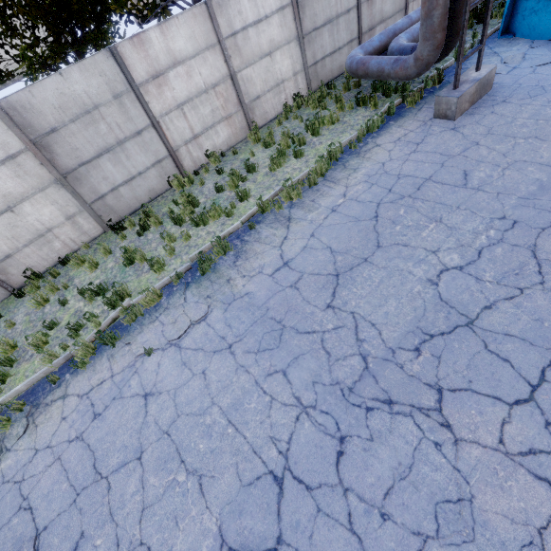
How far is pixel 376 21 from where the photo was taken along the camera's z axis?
38.0 ft

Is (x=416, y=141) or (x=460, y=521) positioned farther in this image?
(x=416, y=141)

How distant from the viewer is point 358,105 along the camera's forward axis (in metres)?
9.60

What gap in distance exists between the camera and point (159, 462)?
4420mm

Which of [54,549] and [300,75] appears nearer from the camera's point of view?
[54,549]

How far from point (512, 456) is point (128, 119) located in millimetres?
10156

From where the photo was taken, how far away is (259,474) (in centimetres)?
398

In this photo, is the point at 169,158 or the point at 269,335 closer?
the point at 269,335

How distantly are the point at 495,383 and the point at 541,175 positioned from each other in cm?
441

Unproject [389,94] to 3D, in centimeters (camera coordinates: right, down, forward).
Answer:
(357, -570, 938)

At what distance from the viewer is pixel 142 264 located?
7.52 meters

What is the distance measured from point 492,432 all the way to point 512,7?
41.1 ft

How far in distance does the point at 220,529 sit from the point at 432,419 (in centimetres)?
290

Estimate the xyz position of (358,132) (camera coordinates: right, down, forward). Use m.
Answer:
(2.32, -4.00, 8.35)

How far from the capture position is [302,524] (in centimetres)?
355

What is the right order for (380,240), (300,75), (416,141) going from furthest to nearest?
(300,75) > (416,141) > (380,240)

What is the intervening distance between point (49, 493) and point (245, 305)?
403 centimetres

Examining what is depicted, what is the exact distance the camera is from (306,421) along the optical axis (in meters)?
4.21

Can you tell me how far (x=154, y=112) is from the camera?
8.34m

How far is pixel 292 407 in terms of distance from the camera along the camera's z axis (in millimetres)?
4383

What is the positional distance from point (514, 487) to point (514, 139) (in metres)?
6.77

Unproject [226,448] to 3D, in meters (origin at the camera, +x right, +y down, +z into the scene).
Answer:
(-0.69, 2.39, 4.29)

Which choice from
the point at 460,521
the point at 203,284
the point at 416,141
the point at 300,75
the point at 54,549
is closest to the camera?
the point at 460,521
